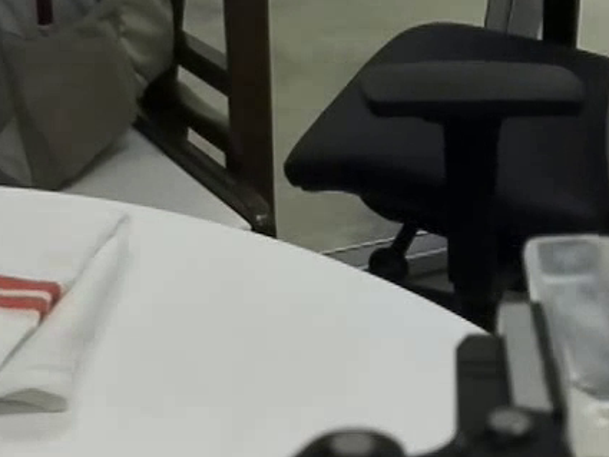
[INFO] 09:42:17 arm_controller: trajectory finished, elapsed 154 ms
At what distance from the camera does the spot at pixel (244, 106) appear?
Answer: 105.3 cm
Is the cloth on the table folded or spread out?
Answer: Folded
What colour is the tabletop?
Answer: The tabletop is white.
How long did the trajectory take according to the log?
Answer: The log says it took 154 ms.
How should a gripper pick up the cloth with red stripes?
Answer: Pinch a loose edge and lift
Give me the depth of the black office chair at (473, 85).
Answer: 109.0 cm
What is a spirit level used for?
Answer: A spirit level is used to check whether a surface is perfectly horizontal or vertical.
